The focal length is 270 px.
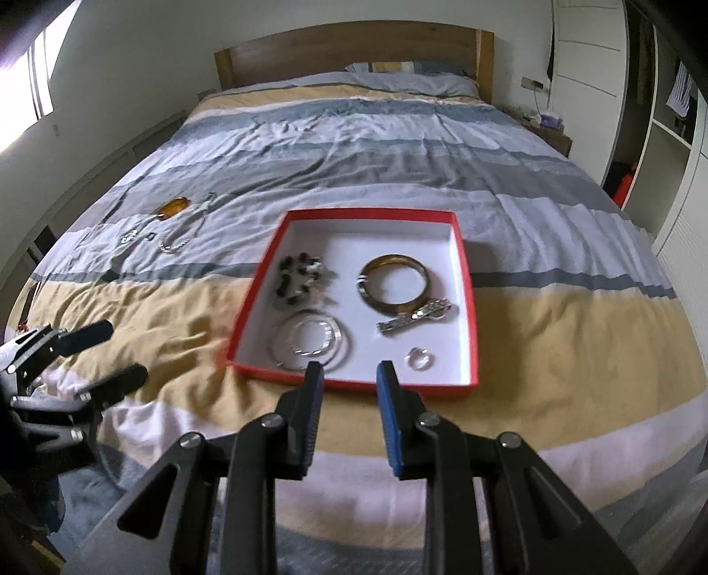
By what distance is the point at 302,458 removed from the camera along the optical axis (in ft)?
0.22

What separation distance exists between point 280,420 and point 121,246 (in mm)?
551

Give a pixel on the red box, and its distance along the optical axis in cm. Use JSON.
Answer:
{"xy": [464, 266], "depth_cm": 24.0}

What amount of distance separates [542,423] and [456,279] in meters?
0.17

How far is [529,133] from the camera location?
2.137ft

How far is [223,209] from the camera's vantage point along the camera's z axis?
16.10 inches

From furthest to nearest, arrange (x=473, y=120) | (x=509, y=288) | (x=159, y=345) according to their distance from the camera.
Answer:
1. (x=473, y=120)
2. (x=509, y=288)
3. (x=159, y=345)

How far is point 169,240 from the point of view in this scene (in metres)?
0.37

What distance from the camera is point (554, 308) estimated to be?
230 mm

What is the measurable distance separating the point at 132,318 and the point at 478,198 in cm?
52.8

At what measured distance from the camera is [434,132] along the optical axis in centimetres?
59.7

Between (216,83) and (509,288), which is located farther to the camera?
(216,83)

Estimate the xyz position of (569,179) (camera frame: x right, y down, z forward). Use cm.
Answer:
(49.0, -26.5, 41.5)

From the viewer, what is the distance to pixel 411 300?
255 mm

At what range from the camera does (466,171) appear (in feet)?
1.41

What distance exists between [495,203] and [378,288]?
0.25m

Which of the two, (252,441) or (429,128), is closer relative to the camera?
(252,441)

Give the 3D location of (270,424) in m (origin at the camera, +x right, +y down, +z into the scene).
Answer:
(-0.024, 0.039, 0.075)

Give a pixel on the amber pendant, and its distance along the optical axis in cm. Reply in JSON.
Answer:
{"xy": [174, 206], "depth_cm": 45.2}
